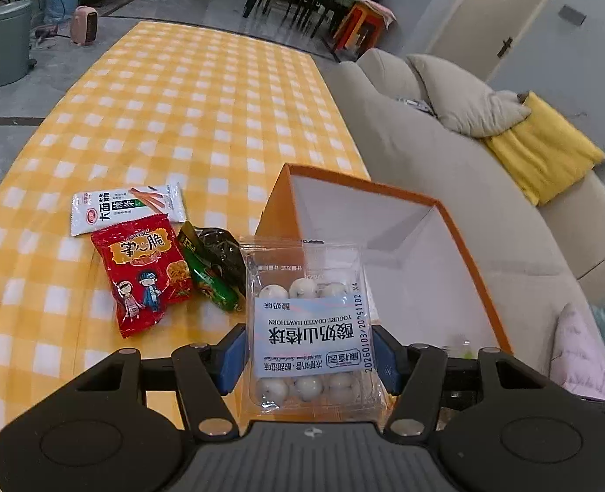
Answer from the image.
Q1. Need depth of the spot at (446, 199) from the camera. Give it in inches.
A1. 27.8 inches.

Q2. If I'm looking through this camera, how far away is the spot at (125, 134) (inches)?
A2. 16.4 inches.

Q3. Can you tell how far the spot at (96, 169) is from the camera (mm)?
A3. 359 millimeters.

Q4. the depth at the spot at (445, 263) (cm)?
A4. 37.3 centimeters.

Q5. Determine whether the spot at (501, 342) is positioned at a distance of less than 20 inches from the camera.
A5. Yes.

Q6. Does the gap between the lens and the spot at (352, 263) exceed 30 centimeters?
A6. No.

